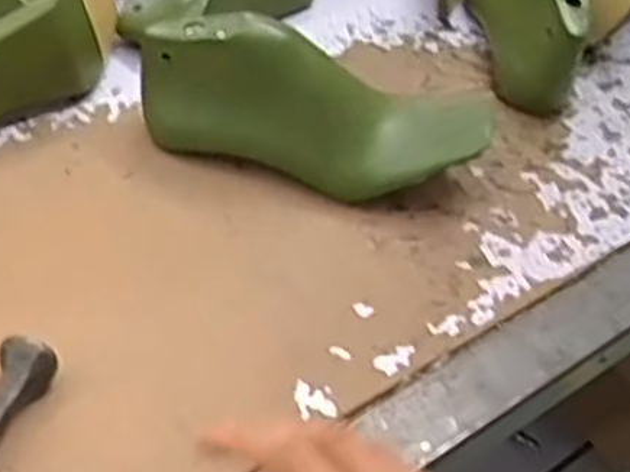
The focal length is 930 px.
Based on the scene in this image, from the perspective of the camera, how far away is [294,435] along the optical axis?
36.2 cm

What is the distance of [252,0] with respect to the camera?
67.9 cm

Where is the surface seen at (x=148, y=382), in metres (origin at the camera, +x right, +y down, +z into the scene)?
(-0.086, 0.075, 0.476)

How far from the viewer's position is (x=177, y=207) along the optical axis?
1.856 ft

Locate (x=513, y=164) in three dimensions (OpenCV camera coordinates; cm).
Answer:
(13.2, -4.8, 63.7)

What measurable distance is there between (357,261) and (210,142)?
0.400 feet

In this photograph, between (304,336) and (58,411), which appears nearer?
(58,411)

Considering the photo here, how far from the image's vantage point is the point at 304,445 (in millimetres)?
357

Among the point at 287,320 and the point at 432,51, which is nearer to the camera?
the point at 287,320

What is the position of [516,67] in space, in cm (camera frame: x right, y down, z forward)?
(14.4, -12.2, 68.1)

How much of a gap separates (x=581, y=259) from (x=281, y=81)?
21.0 cm

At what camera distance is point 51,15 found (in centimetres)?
57.8

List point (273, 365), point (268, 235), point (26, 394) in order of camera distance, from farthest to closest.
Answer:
point (268, 235) > point (273, 365) > point (26, 394)

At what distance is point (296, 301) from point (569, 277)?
0.544ft

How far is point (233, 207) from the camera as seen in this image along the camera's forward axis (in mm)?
565

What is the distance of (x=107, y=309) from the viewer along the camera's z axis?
50.5 centimetres

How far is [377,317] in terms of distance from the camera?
520 mm

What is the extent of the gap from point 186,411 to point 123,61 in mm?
295

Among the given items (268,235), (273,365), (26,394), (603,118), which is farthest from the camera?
(603,118)

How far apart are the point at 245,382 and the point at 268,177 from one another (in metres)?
0.146

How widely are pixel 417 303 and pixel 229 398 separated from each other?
0.124 metres

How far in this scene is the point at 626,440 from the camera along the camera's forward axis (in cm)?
93.6

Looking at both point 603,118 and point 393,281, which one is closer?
point 393,281
